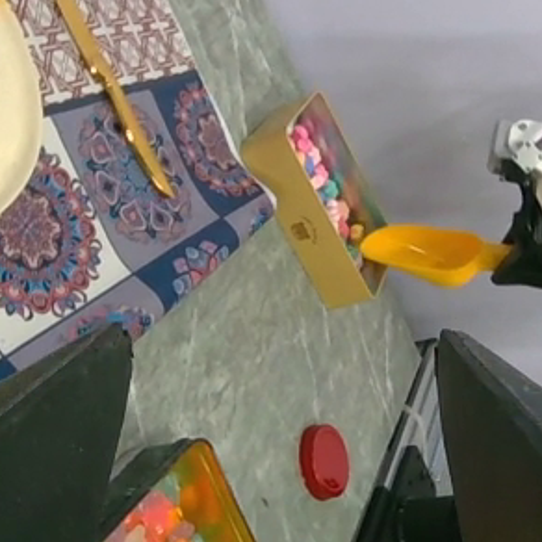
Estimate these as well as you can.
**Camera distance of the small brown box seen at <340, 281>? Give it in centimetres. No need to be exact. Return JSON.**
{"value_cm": 70}

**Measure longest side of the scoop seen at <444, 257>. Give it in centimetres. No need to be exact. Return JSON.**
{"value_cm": 13}

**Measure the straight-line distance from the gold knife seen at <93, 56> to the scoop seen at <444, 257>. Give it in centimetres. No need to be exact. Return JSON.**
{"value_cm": 37}

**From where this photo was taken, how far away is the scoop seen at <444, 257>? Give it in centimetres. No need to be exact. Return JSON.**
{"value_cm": 70}

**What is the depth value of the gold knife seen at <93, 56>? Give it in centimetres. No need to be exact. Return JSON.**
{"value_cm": 51}

